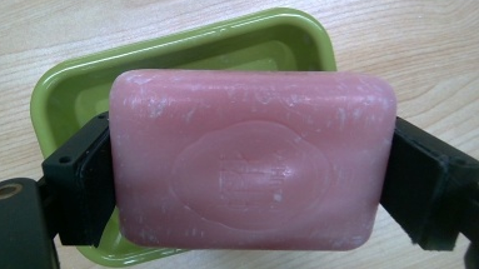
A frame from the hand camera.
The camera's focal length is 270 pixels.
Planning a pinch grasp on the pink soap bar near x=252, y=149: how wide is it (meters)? 0.050
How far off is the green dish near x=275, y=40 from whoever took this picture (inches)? 5.1
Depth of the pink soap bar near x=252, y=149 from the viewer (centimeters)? 7.1
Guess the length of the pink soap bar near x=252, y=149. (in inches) 3.0
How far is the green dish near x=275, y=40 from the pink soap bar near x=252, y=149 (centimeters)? 7.7
